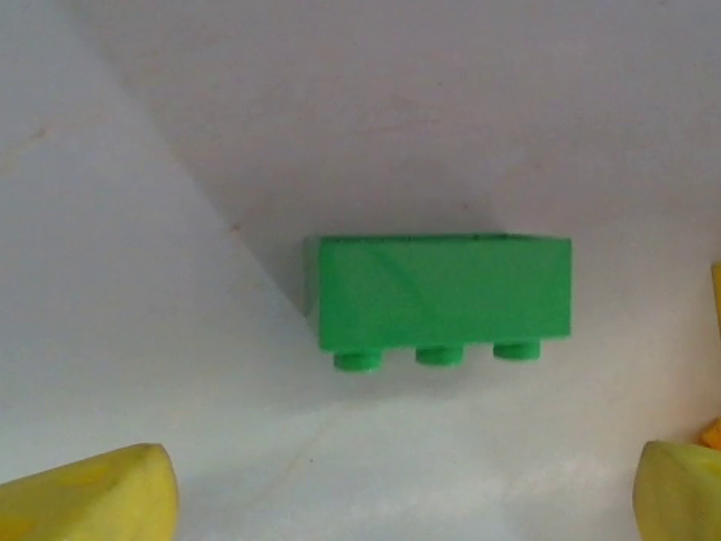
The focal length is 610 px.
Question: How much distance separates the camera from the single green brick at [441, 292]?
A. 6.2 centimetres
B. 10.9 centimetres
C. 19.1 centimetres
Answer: B

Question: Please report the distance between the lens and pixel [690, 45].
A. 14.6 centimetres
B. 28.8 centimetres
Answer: A

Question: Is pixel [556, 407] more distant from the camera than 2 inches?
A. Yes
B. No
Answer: A

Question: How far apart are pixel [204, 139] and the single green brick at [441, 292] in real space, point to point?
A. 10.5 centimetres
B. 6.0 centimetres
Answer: B

